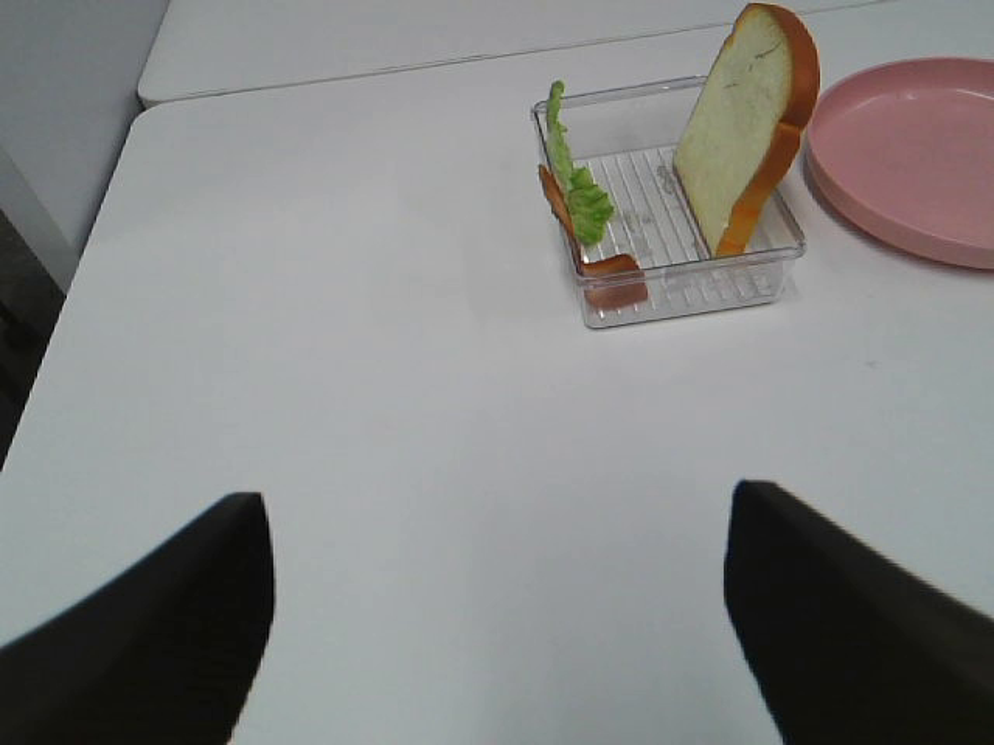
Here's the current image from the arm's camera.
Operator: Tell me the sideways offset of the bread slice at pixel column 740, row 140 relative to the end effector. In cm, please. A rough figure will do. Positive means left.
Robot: -15
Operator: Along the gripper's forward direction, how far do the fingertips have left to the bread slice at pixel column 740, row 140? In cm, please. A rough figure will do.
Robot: 38
